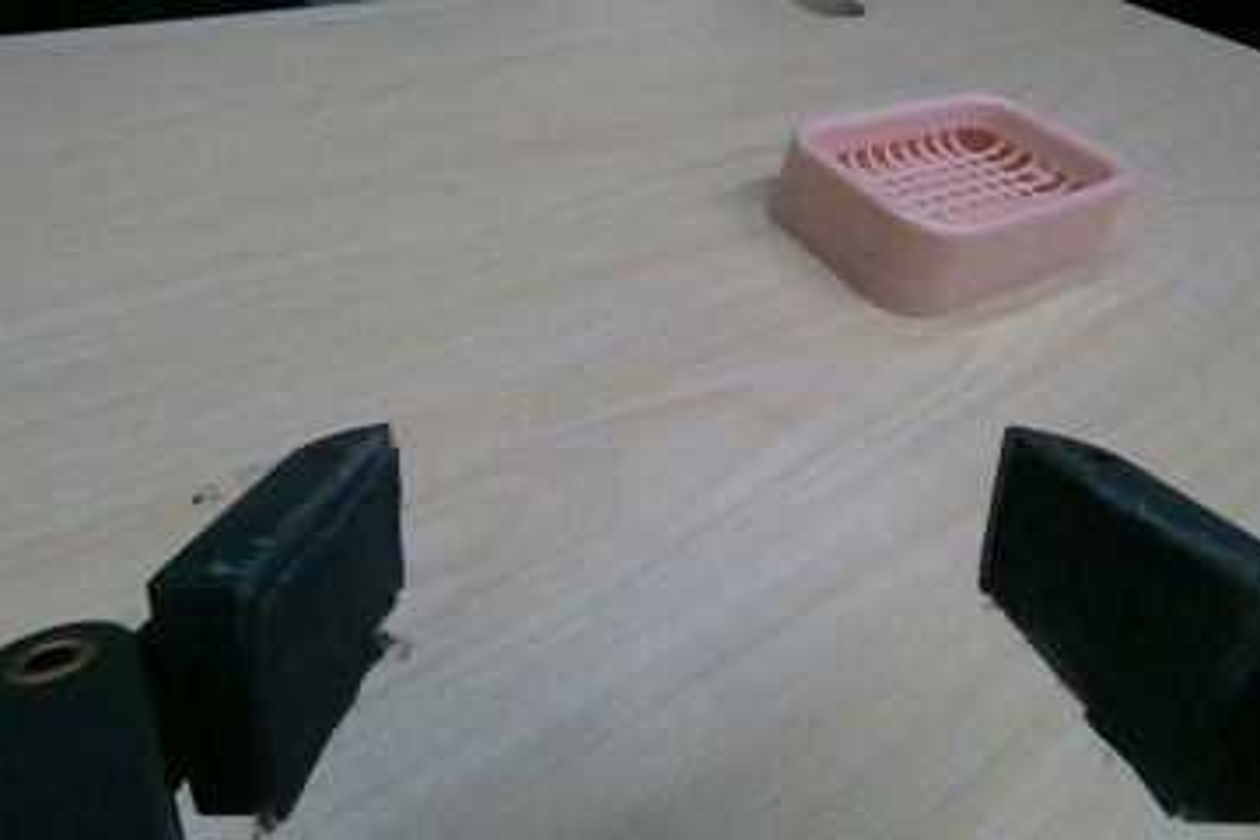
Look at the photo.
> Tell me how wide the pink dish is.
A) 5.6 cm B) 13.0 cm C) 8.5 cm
B
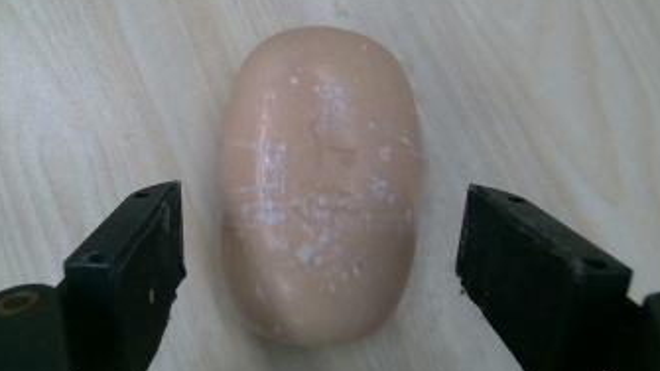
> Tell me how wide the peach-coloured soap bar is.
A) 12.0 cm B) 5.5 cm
B
